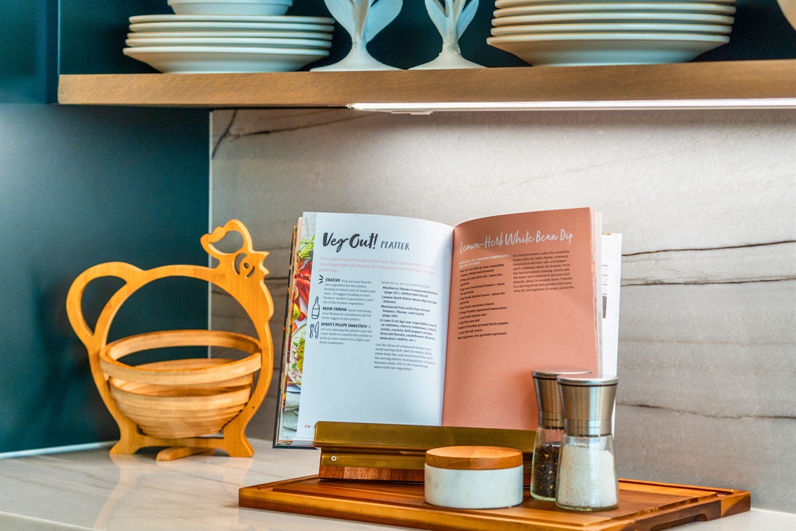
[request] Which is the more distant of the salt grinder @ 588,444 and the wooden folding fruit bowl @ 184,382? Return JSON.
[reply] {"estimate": "wooden folding fruit bowl"}
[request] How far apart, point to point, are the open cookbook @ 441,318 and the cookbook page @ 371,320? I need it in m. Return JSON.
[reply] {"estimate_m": 0.08}
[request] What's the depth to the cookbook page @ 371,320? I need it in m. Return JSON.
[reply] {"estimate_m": 1.61}
